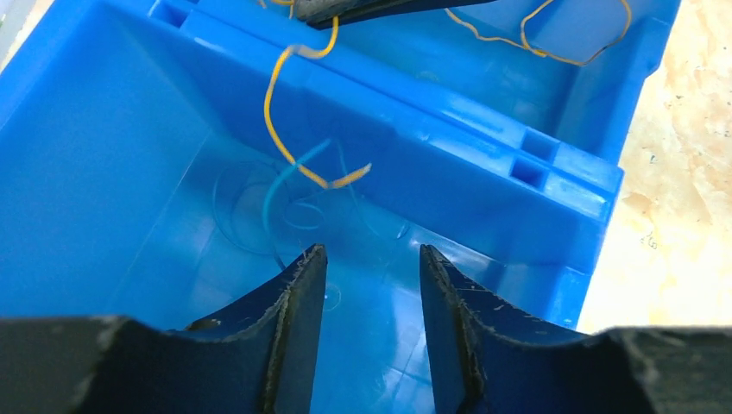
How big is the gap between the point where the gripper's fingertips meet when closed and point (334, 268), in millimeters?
80

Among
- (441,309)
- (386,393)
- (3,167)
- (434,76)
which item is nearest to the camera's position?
(441,309)

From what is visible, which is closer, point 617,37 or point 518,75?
point 617,37

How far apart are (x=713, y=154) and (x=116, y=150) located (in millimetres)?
363

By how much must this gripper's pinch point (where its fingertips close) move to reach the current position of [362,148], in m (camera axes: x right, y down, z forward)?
(-0.004, -0.043, 0.004)

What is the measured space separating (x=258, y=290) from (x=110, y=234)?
129mm

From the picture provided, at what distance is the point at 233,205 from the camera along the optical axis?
227 millimetres

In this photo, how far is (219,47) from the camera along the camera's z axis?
0.13 meters

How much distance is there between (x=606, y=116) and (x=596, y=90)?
3.4cm

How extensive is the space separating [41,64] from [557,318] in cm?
22.7

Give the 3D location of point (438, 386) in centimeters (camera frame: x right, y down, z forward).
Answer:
(1.6, 4.4, 9.0)

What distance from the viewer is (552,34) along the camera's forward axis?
24.4 cm

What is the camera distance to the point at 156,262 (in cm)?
21.7

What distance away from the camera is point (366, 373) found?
214 mm

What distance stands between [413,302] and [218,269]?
117mm

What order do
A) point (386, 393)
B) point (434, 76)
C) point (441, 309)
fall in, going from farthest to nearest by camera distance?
point (434, 76), point (386, 393), point (441, 309)

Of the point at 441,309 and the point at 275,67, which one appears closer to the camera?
the point at 441,309

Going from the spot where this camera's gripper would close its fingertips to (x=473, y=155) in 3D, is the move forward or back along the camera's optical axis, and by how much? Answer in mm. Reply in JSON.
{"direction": "back", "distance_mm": 24}

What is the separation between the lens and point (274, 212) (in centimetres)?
22.8

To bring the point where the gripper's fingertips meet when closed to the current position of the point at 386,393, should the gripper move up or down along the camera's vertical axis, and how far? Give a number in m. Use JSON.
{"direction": "down", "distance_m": 0.088}

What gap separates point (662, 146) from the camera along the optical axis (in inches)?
10.06

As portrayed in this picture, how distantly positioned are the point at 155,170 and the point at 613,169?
20.9 centimetres

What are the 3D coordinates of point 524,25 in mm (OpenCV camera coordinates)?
(102, -122, 248)

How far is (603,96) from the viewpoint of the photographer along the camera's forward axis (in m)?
0.21

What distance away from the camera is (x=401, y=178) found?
166 mm

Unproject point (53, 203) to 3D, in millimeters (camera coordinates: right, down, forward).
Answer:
(-123, -2, 142)

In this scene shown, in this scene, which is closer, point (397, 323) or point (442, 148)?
point (442, 148)
